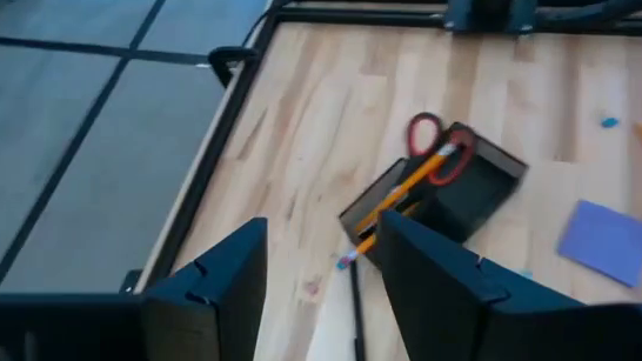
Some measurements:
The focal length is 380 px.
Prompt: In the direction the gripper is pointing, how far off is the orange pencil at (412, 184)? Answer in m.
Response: approx. 0.268 m

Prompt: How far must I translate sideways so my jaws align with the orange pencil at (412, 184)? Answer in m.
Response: 0.115 m right

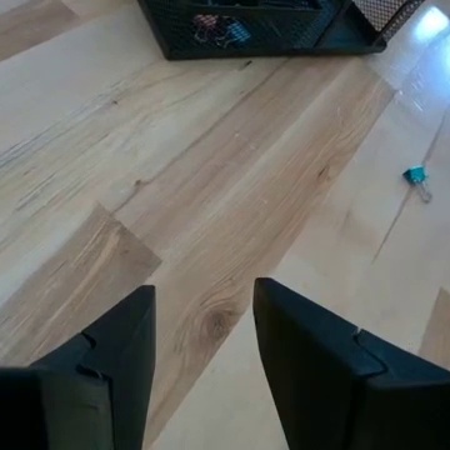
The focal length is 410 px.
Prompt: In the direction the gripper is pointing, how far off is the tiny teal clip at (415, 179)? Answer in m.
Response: approx. 0.172 m

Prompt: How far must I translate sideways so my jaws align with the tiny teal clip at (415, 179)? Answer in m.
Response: 0.154 m right

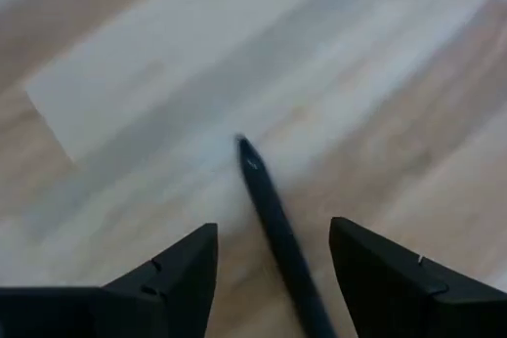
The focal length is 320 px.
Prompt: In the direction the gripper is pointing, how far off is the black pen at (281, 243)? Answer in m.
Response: approx. 0.008 m

